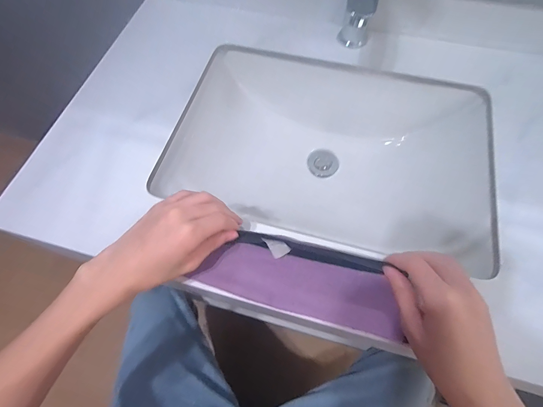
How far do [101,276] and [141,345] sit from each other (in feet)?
1.233

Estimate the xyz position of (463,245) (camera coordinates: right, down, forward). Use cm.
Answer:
(25.7, 5.7, 38.6)

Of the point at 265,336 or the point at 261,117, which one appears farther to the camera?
the point at 265,336

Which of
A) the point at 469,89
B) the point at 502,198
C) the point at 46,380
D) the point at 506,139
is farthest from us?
the point at 469,89

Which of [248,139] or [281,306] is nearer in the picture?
[281,306]

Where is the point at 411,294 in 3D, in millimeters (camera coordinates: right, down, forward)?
(129, 85, 266)

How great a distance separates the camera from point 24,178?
15.24 inches

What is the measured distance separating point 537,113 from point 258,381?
3.723 feet

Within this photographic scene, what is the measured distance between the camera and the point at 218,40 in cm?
48.5

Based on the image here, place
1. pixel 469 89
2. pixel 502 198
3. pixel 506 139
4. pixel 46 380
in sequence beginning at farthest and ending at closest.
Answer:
pixel 469 89 → pixel 506 139 → pixel 502 198 → pixel 46 380

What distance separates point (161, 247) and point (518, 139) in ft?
1.573

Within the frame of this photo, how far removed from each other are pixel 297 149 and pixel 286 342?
843 millimetres

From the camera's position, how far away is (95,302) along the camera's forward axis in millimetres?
259

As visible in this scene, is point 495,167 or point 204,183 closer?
point 495,167

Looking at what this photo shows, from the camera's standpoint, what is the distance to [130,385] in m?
0.507

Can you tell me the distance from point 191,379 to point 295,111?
1.785 ft

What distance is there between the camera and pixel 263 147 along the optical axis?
0.545 metres

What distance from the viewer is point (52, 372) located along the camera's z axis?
0.872ft

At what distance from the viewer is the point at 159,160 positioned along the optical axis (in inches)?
15.81

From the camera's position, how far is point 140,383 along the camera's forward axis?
0.501 metres

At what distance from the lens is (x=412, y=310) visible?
0.262 metres

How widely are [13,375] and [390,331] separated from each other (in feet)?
1.145

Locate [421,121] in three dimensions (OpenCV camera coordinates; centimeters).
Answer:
(26.2, -14.3, 50.4)
